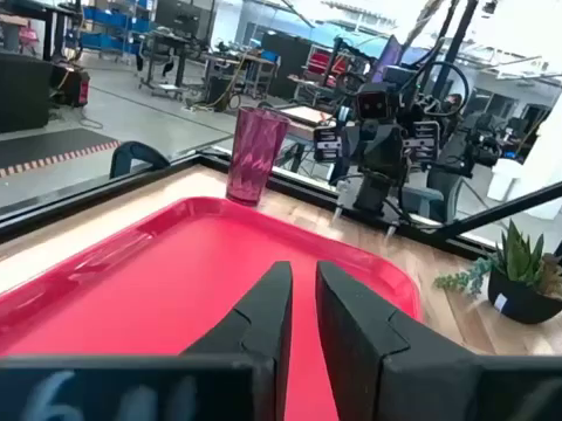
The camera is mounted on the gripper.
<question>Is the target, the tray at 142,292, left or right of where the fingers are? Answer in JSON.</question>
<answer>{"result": "left"}</answer>
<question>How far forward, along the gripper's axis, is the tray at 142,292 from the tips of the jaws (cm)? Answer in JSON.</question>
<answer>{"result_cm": 22.6}</answer>
